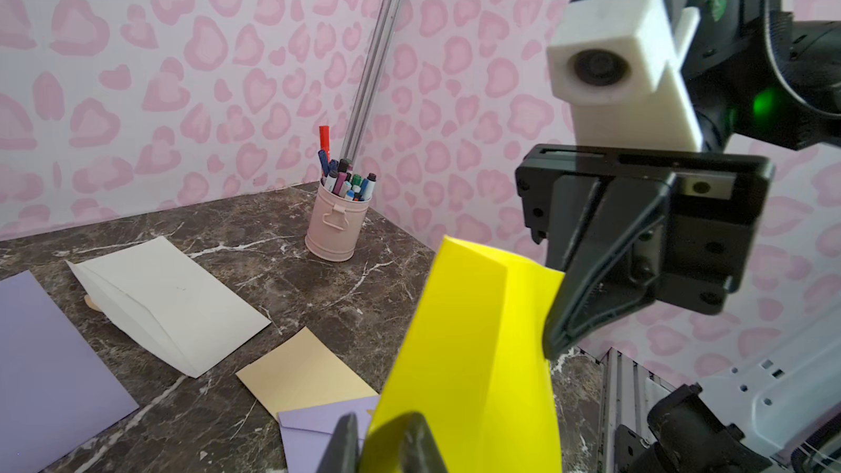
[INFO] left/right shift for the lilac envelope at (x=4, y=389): Left 32.7 centimetres.
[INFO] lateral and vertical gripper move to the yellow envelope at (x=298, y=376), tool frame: Left 9.9 centimetres; down 23.8 centimetres.
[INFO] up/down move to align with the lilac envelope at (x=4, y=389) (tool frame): Down 16.2 centimetres.
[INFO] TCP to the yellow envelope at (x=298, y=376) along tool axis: 23.4 centimetres.
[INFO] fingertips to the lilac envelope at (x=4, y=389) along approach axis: 15.1 centimetres.
